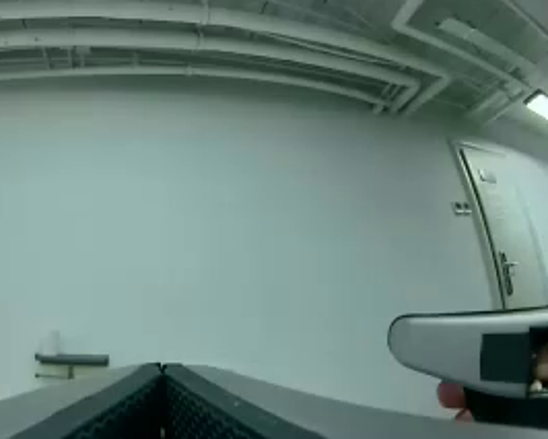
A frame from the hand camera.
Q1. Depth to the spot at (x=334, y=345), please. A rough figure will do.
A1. 1.8 metres

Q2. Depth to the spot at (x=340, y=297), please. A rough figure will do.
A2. 1.9 metres

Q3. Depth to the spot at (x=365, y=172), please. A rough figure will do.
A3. 2.3 metres

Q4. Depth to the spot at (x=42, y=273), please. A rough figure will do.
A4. 1.2 metres

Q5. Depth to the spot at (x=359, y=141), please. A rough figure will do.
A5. 2.4 metres

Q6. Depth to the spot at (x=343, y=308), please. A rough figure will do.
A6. 1.9 metres

